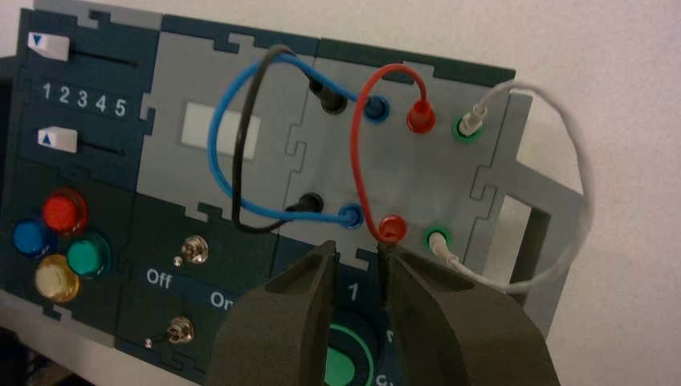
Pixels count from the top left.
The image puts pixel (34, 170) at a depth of 0.23 m.
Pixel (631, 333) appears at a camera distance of 0.21 m.
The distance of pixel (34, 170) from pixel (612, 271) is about 0.39 m.
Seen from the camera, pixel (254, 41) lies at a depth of 0.19 m.
